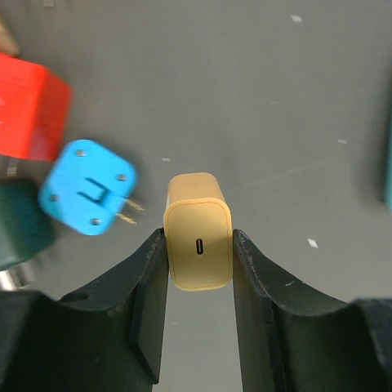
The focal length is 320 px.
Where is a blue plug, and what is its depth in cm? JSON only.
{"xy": [88, 186], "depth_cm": 24.2}
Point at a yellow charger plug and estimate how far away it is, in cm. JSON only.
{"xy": [198, 231], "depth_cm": 13.1}
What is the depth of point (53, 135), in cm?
23.4
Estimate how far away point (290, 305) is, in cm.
6.6
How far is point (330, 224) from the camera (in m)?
0.273
